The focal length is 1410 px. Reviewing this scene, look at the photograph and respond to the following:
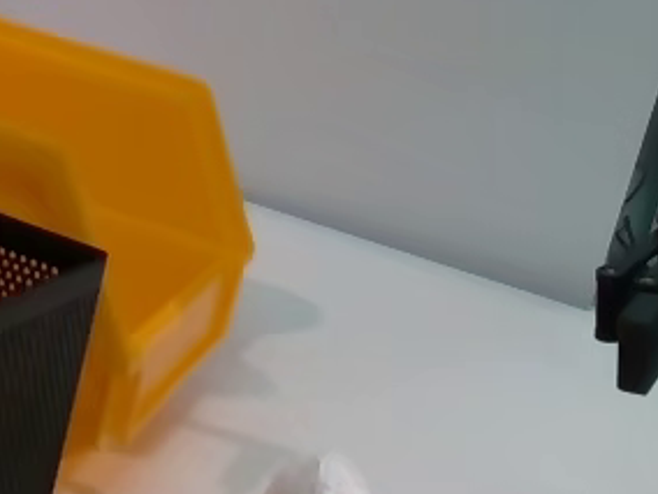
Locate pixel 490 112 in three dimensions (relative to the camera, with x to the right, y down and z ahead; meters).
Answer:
(0.093, -0.078, 0.808)

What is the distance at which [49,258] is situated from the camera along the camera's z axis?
0.38 m

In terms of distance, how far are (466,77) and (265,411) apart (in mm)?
301

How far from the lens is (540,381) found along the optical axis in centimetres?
67.8

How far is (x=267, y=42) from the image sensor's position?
823 millimetres

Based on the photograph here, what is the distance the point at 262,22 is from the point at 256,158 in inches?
3.22

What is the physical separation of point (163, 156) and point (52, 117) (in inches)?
1.82

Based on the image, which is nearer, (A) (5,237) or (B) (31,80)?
(A) (5,237)

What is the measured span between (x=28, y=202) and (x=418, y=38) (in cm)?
41.4

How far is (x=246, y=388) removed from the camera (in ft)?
1.94

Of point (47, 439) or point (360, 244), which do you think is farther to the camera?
point (360, 244)

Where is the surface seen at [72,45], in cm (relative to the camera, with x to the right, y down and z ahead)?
(-9.9, -7.8, 55.4)

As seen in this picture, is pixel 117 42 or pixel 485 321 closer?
pixel 485 321

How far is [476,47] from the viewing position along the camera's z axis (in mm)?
800

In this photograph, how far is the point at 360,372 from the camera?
2.090 ft

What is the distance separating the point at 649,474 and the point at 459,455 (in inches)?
3.59

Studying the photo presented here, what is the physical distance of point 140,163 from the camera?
55.5 cm

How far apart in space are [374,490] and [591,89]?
341mm

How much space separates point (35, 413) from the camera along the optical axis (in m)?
0.37

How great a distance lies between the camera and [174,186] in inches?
21.81

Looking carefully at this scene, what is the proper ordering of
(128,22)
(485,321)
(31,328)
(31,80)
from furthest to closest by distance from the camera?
(128,22)
(485,321)
(31,80)
(31,328)

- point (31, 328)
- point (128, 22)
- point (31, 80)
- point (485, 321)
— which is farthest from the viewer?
point (128, 22)

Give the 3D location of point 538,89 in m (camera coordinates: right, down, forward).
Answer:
(0.120, -0.090, 0.799)
